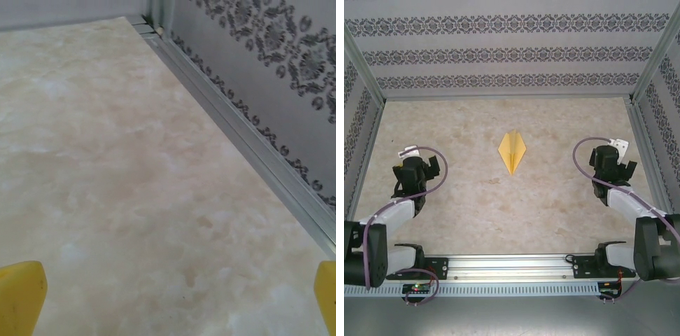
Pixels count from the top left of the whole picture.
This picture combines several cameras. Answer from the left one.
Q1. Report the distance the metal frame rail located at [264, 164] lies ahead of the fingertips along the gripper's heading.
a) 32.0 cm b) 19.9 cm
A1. b) 19.9 cm

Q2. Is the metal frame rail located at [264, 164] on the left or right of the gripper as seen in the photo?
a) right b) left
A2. a) right

